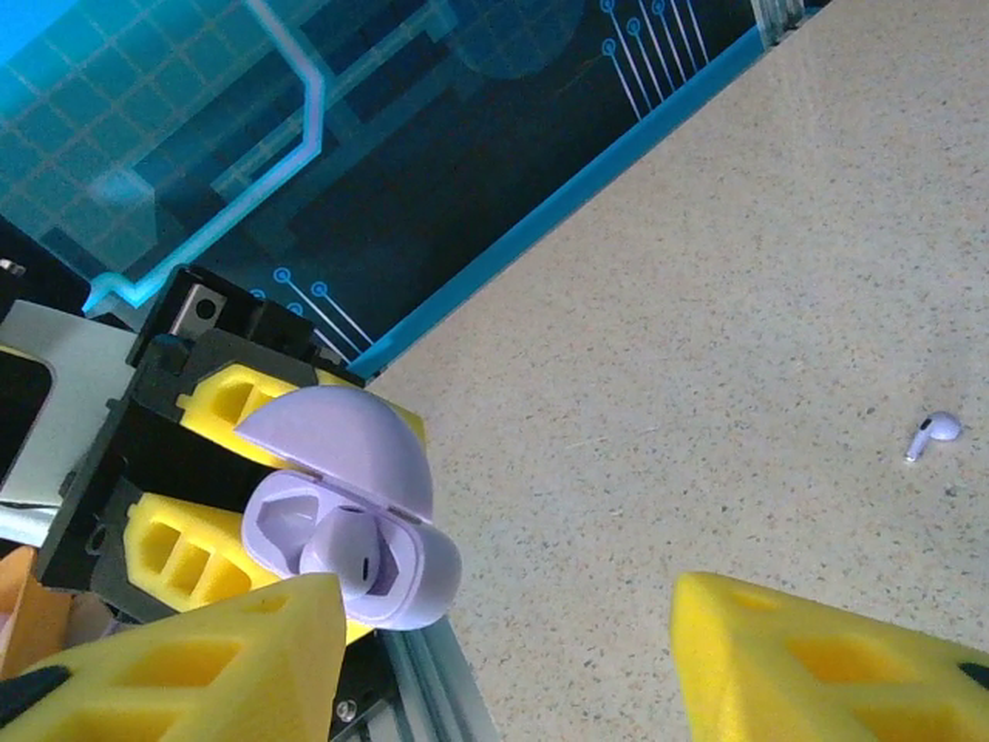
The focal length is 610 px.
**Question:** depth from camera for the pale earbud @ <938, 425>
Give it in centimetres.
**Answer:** 32.7 cm

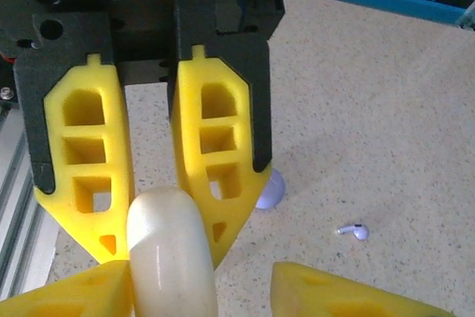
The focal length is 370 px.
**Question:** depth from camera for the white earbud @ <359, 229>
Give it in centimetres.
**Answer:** 38.5 cm

